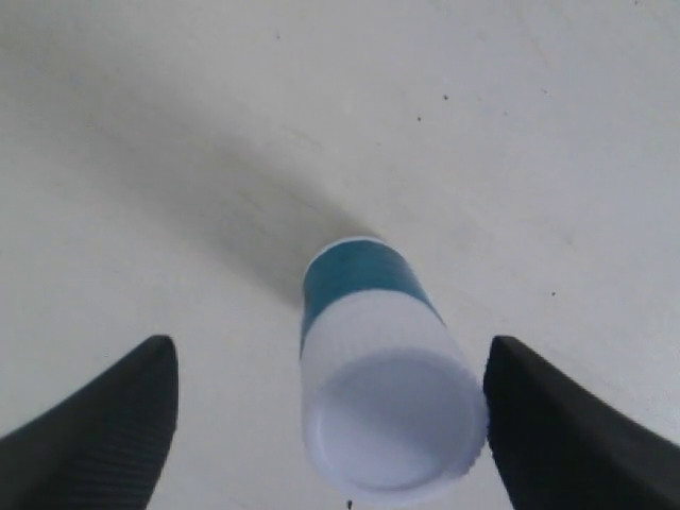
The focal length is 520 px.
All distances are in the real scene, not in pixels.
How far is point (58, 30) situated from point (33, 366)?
0.343ft

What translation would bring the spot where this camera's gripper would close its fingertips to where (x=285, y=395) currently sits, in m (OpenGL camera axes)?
(-0.018, -0.024, -0.059)

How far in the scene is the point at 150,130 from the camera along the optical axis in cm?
15.4

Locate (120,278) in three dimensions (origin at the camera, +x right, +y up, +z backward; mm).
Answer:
(-68, -15, -165)

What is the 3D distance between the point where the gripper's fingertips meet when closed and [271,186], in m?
0.064

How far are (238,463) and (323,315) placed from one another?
0.323 ft

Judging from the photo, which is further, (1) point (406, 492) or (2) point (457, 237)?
(2) point (457, 237)

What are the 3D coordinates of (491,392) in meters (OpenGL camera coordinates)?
(0.033, -0.034, -0.112)

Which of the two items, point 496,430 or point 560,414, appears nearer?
point 560,414

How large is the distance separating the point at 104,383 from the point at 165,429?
0.076 ft

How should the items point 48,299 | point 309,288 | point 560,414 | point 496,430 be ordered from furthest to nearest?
point 48,299
point 309,288
point 496,430
point 560,414

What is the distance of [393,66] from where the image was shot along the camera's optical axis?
0.501ft

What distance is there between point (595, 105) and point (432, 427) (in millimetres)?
113

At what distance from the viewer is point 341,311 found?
11.1 cm

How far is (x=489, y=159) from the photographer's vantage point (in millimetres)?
161

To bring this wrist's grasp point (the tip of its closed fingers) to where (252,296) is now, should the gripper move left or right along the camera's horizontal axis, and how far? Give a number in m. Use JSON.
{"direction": "left", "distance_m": 0.027}

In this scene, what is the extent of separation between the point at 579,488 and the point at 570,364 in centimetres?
11.3

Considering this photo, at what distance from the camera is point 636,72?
157 mm

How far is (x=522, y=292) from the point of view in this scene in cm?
17.3

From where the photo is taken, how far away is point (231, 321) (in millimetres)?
171

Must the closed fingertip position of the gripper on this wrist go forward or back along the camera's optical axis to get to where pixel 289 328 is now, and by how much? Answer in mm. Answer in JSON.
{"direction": "forward", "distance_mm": 53}

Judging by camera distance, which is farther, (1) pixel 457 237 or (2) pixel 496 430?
(1) pixel 457 237

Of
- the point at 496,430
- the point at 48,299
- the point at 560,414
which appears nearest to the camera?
the point at 560,414

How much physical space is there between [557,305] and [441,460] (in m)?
0.095

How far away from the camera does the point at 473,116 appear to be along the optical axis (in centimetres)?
15.8

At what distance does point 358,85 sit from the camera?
15.4cm

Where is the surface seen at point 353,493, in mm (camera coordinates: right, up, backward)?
(3, -50, -100)
